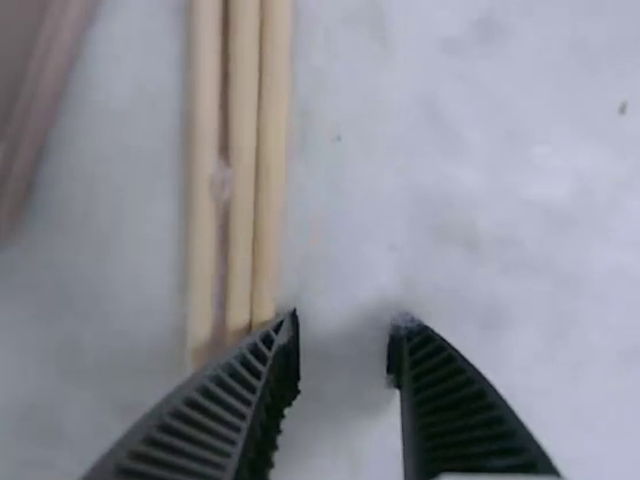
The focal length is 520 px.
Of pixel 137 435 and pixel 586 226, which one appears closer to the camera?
pixel 137 435

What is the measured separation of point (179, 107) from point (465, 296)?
0.075 m

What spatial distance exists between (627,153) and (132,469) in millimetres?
109

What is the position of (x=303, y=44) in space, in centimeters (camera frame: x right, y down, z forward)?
(-0.3, -3.8, 10.1)

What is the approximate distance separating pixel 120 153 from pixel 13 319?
52 mm

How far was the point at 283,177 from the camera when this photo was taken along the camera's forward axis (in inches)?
4.32

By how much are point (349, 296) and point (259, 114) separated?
0.046m

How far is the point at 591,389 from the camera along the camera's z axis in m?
0.126

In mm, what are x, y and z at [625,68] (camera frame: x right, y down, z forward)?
(59, -33, 99)

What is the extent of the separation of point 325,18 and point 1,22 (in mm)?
64

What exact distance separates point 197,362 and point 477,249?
7.2 centimetres

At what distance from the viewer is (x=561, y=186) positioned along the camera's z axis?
0.354ft

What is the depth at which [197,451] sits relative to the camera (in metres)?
0.086

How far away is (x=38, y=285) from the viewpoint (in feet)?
0.409

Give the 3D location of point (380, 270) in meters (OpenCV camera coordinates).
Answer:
(0.014, 0.007, 0.118)

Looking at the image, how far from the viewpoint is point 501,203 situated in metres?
0.110

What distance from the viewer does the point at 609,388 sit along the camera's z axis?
0.412ft

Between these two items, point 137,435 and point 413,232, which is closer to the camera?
point 137,435

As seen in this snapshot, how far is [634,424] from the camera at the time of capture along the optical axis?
12.9 cm

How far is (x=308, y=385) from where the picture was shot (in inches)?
5.15
